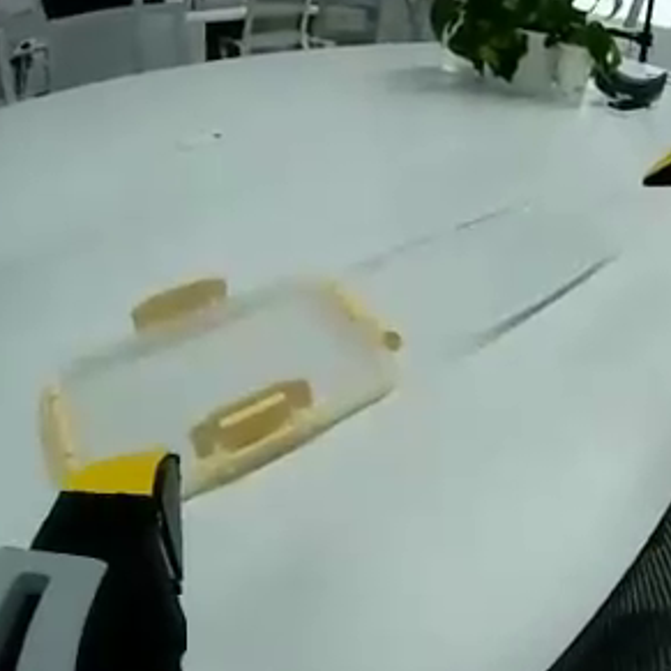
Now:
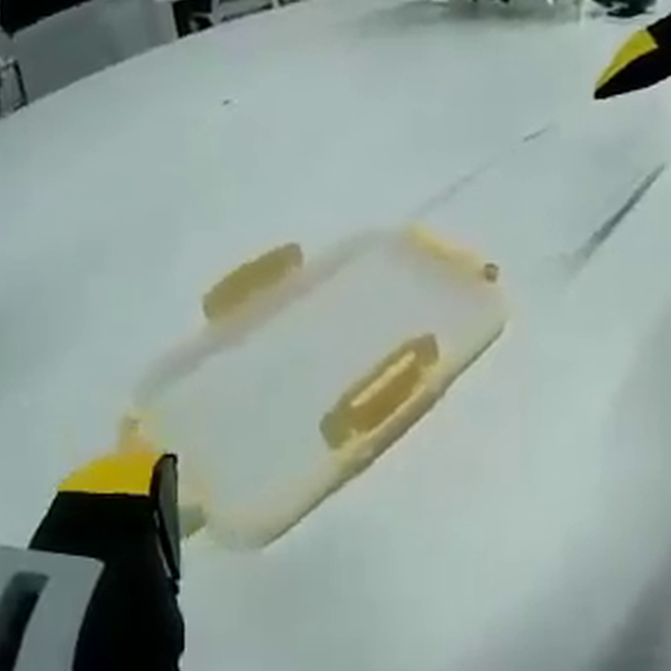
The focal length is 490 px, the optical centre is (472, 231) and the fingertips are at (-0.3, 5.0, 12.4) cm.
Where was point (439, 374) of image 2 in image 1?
[312, 419]
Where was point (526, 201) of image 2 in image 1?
[454, 279]
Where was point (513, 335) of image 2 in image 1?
[398, 399]
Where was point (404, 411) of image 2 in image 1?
[273, 442]
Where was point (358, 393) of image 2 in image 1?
[227, 414]
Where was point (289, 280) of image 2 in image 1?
[210, 310]
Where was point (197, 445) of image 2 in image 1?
[96, 426]
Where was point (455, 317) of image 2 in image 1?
[342, 372]
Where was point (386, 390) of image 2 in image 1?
[254, 419]
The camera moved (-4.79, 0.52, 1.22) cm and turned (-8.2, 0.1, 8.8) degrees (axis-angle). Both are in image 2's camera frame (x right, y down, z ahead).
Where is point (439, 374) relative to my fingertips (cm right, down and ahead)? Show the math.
In image 1: (312, 419)
Lens distortion: too large to triangulate
Depth: about 20.0 cm
Right of the camera: about -1.4 cm
Down from the camera: about 6.0 cm
Offset = (right, down, depth) - fingertips = (-1.4, 6.0, 20.0) - (-0.3, 5.0, 12.4) = (-1.1, 1.0, 7.6) cm
Is that point where the fingertips would close? no
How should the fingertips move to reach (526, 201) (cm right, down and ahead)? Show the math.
In image 1: (454, 279)
Lens distortion: small
Corrected for the turn = (454, 279) rotated by (8.2, -0.1, -8.8) degrees = (455, 211)
Disparity in x = 455 - 526 = -71 px
Pixels from centre = 455 - 472 = -17 px
Depth = (focal length * move right - pixels from centre * move ahead) / disparity = (490 * (-4.79) - (-17) * 1.22) / (-71) = (-2347.1 - (-20.74)) / (-71) = -2326.36 / (-71) = 32.8 cm
Right of the camera = (x - centre x) * depth / focal length = (526 - 472) * 32.8 / 490 = 3.6 cm
Down from the camera = (y - centre y) * depth / focal length = (201 - 231) * 32.8 / 490 = -2.0 cm
Offset = (right, down, depth) - fingertips = (3.6, -2.0, 32.8) - (-0.3, 5.0, 12.4) = (3.9, -7.0, 20.4) cm
Is that point where the fingertips would close? no
